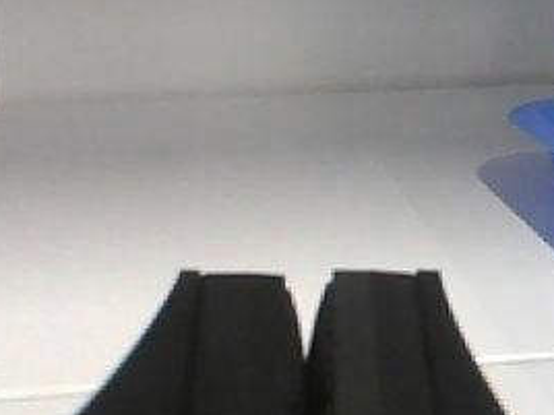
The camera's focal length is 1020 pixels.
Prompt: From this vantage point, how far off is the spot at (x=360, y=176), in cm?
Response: approx. 44.6 cm

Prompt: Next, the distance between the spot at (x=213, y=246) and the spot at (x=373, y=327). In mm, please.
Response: approx. 274 mm

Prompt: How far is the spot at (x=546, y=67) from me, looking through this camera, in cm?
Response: approx. 63.4 cm

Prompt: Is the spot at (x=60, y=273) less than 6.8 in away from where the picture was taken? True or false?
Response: false

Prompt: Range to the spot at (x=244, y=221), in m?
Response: approx. 0.397 m

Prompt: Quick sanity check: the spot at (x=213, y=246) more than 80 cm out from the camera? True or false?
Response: false

